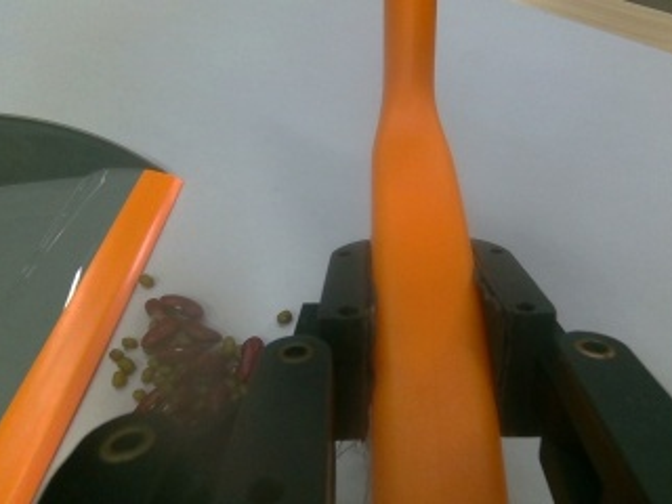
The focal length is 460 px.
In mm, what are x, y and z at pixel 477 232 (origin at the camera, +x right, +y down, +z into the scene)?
(59, -8, 184)

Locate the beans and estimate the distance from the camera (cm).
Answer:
[183,347], 16.1 cm

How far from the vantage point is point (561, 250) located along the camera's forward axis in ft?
0.576

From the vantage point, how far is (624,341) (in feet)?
0.493

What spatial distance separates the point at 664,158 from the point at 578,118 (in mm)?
45

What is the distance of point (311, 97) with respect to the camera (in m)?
0.247

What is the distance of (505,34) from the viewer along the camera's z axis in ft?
0.906

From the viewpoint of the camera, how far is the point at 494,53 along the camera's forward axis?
0.264 metres

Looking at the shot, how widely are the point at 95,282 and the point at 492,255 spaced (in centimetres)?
14.1

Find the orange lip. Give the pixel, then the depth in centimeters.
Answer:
(76, 337), 15.9 centimeters

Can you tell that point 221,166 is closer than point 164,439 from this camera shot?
No

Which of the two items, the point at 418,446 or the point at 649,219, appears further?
the point at 649,219

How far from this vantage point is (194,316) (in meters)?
0.169

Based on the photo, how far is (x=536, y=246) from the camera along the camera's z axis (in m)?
0.177

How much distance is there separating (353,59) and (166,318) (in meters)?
0.183

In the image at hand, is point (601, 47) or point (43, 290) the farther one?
point (601, 47)

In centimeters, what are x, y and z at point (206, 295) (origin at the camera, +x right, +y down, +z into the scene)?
(-4.8, 1.6, 17.5)

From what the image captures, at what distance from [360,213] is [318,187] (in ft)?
0.080

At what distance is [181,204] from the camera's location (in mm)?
205
